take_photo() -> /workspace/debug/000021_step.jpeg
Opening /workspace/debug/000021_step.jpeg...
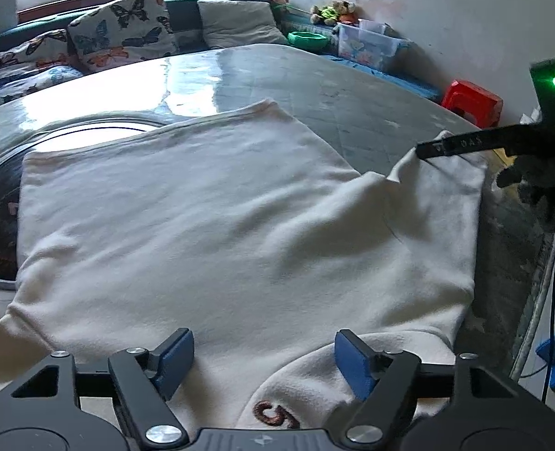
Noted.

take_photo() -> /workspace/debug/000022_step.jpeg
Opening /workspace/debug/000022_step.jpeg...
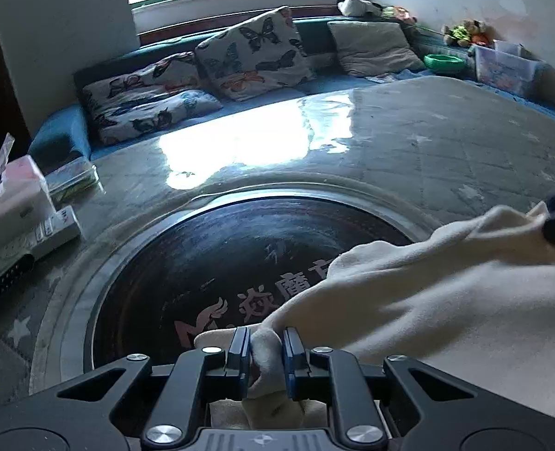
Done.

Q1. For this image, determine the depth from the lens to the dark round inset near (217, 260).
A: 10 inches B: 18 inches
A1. A

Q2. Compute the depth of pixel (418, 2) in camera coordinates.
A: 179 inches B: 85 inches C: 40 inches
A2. B

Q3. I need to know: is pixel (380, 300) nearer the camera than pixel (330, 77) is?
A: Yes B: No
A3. A

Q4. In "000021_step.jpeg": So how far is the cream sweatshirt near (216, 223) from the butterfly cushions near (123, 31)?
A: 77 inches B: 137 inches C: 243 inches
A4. A

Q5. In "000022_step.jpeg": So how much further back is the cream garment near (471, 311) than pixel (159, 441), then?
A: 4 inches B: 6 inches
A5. A

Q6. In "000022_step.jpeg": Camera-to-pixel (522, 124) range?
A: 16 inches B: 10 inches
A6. A

